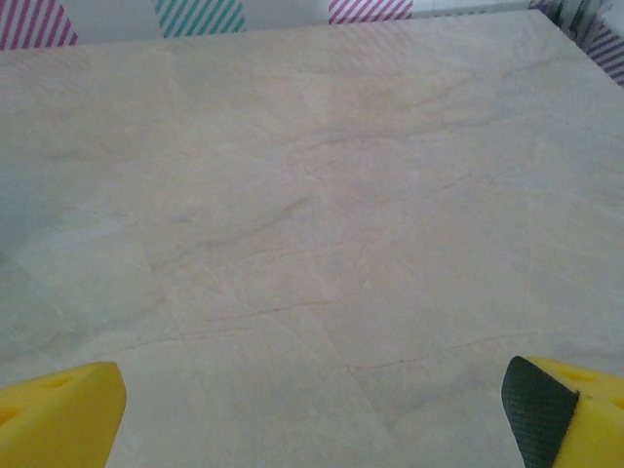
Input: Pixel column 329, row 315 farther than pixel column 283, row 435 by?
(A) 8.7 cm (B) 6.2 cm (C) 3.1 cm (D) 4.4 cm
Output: C
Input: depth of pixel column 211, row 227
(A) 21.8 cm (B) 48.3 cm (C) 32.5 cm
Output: A
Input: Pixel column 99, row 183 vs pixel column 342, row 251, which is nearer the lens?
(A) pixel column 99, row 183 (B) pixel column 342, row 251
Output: B
